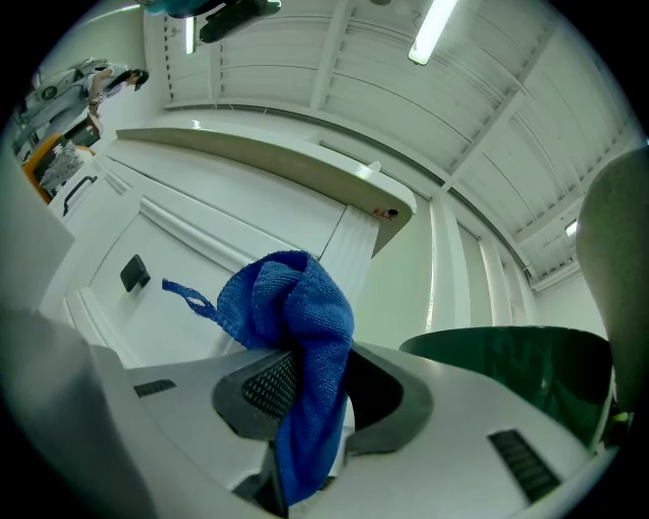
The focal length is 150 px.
From this vantage point, how far off is the spot at pixel column 292, row 371?
=> I'd estimate 8.4 cm.
Find the distance between the spot at pixel column 317, row 303 and the spot at pixel column 397, row 223.
=> Best guess: 17.1 cm.
Not the pixel distance, the real one: how far is the spot at pixel column 292, row 371 from the spot at pixel column 207, row 166?
=> approx 28.7 cm
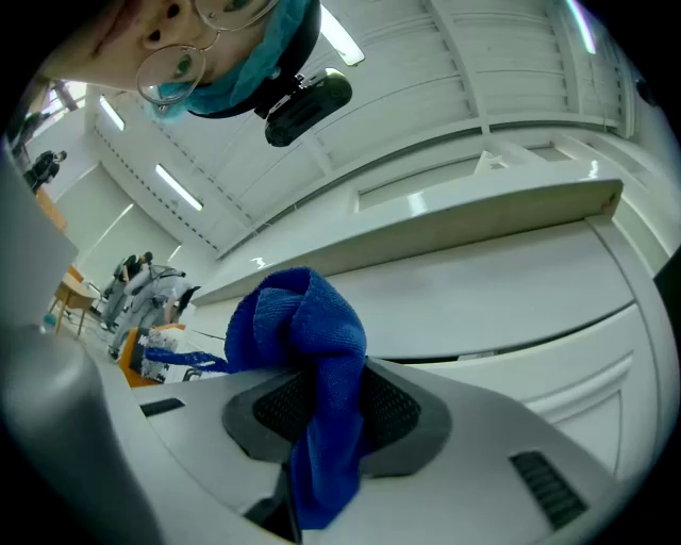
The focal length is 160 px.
From this vantage point, how far off is the spot at pixel column 319, row 136?
=> I'd estimate 162.3 cm.
Find the distance between the spot at pixel column 319, row 136 and the spot at pixel column 407, row 383.
=> Best guess: 242.4 cm.
Not the pixel distance, the real one: how far is the spot at pixel column 234, row 185 from the spot at pixel column 252, row 296?
=> approx 318.6 cm
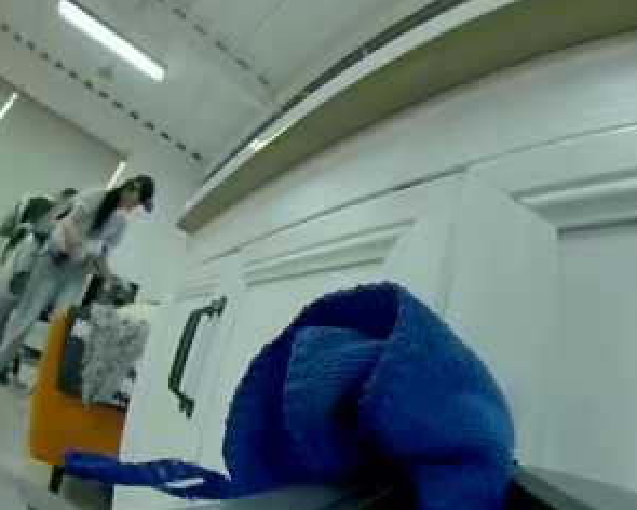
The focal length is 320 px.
From this vantage point, how far off is the spot at pixel column 404, row 390?
=> I'd estimate 7.7 cm.
Find the distance between the spot at pixel column 404, row 390 and the spot at pixel column 571, row 398.
=> Best guess: 6.3 cm.
Not the pixel distance, the real one: how far is the spot at pixel column 180, row 139 from the spot at pixel column 594, row 176?
=> approx 478.6 cm
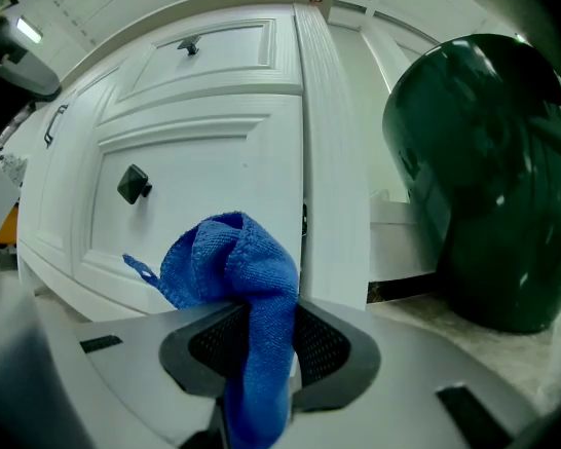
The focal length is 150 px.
From this vantage point, how far off is the spot at pixel column 411, row 223?
=> I'd estimate 61.8 cm.
Find the distance between the spot at pixel column 221, row 310 and the spot at pixel column 265, row 264.
=> Best guess: 3.6 cm.
Not the pixel distance, the real one: how far is the spot at pixel column 411, row 223 from the spot at pixel column 366, row 314?
=> approx 79.4 cm
